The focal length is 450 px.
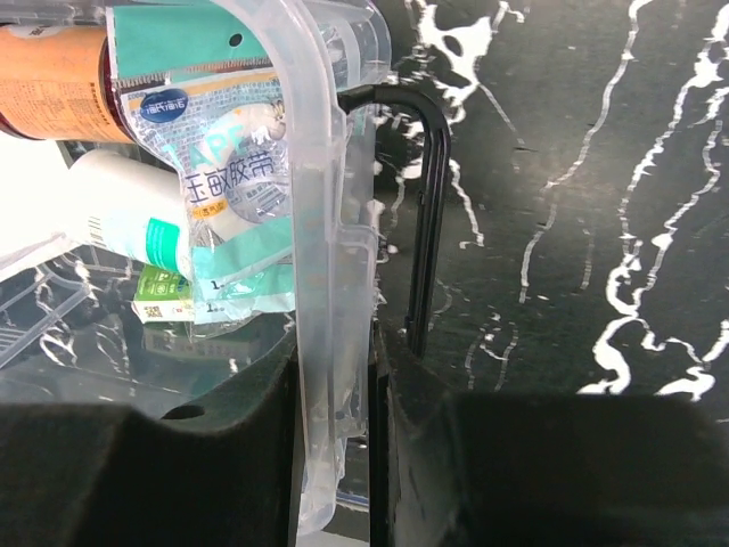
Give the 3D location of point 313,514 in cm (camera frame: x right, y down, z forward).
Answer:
(-1.6, 7.5, 14.1)

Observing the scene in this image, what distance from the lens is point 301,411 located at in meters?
0.119

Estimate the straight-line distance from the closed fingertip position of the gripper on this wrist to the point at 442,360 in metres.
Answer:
0.124

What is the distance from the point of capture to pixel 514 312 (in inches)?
9.15

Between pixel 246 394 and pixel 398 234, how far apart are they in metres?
0.150

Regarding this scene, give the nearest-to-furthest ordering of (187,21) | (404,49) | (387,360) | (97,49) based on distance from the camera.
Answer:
(387,360)
(187,21)
(97,49)
(404,49)

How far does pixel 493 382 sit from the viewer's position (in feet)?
0.852

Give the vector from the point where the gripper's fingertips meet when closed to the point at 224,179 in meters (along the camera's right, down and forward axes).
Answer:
(-0.041, -0.051, 0.008)

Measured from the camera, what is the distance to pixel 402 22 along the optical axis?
0.570 feet

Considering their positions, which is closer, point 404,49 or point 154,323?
point 404,49

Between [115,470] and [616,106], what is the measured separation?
0.202 metres

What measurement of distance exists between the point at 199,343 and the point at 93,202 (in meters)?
0.123

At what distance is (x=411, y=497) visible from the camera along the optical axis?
0.203ft

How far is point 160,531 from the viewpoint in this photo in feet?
0.141

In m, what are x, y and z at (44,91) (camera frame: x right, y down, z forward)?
(-0.118, -0.069, 0.164)

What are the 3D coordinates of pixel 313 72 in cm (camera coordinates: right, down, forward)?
(-0.9, -3.7, 8.1)

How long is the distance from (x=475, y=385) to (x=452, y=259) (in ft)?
0.280

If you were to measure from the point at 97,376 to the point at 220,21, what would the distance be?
0.936 ft

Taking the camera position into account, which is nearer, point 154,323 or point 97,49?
point 97,49

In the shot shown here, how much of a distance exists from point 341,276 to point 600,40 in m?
0.144

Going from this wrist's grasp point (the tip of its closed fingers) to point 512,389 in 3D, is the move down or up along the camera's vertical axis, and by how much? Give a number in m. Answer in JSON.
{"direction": "down", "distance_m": 0.048}

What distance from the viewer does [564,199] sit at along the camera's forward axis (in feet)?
0.651

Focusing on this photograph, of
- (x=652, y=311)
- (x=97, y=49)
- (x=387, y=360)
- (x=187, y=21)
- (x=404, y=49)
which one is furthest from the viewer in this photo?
(x=652, y=311)

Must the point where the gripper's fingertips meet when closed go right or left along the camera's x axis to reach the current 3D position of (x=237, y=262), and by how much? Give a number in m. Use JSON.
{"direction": "left", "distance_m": 0.041}

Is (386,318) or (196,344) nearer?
(386,318)

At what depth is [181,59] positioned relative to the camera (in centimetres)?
13.8

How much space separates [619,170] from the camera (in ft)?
0.616
